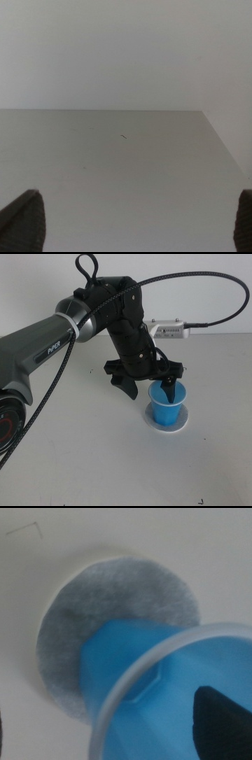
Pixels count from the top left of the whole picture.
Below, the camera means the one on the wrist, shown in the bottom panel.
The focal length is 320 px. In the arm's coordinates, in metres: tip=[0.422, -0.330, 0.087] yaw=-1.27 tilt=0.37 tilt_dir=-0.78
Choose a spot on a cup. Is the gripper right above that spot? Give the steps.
Cup: pixel (194, 676)
Spot straight below the gripper: (61, 672)
Error right in the picture ≈ 0.080 m
Error up in the picture ≈ -0.011 m
Picture right, in the arm's axes = (cos(yaw), sin(yaw)) = (cos(-1.27), sin(-1.27)) = (0.296, -0.955)
Picture up, in the arm's axes = (-sin(yaw), cos(yaw)) = (0.955, 0.296)
Move = error right · picture right + error up · picture up = 0.080 · (0.296, -0.955) + (-0.011) · (0.955, 0.296) = (0.013, -0.080) m
Goal = tip + move = (0.422, -0.330) + (0.013, -0.080) = (0.435, -0.410) m
Length of the move = √(0.013² + (-0.080)²) = 0.081 m
Lined up (within 0.02 m)? 0.081 ≥ 0.02, so no
